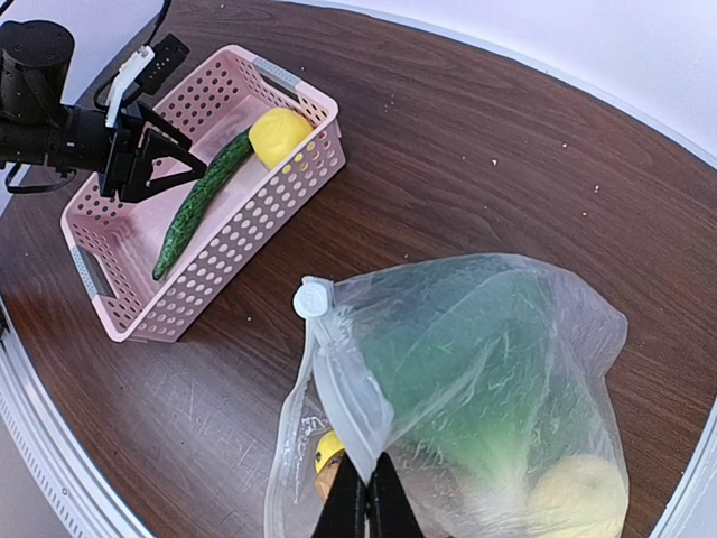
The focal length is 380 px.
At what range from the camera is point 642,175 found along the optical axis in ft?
1.081

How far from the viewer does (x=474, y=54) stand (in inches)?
16.38

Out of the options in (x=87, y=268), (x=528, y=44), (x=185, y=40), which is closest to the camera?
(x=87, y=268)

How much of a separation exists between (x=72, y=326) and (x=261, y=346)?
297mm

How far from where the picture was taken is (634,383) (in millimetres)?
273

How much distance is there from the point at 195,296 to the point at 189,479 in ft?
0.619

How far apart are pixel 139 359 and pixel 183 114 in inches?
11.47

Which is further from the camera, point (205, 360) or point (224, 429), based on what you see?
point (205, 360)

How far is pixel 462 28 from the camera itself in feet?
1.419

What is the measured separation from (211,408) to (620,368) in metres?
0.388

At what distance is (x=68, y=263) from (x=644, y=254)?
71.5cm

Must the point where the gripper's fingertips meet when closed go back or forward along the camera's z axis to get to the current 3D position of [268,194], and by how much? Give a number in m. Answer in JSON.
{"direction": "forward", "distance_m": 0.232}

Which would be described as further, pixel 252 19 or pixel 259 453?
pixel 252 19

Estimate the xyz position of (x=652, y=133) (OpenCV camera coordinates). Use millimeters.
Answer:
(343, -158, 343)

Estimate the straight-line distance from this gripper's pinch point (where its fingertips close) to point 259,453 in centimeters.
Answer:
27.1

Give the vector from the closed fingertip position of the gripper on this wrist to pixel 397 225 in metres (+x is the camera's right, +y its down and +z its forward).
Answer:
(0.030, -0.093, 0.268)

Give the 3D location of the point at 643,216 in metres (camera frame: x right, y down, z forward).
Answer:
(0.288, -0.051, 0.317)

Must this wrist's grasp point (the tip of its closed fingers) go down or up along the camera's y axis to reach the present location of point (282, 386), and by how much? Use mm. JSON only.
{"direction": "down", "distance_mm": 55}

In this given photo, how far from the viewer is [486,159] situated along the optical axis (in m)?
0.366

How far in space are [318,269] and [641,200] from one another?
0.345 metres

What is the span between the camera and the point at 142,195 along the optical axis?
0.969 ft

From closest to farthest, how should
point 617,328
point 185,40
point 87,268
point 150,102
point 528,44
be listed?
1. point 617,328
2. point 87,268
3. point 528,44
4. point 150,102
5. point 185,40

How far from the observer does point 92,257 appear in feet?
1.127

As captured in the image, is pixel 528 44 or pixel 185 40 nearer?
pixel 528 44

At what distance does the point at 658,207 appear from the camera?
31.6 cm

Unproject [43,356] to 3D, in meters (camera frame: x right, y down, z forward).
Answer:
(-0.457, 0.129, 0.396)

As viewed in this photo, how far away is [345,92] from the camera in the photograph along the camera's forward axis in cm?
42.6
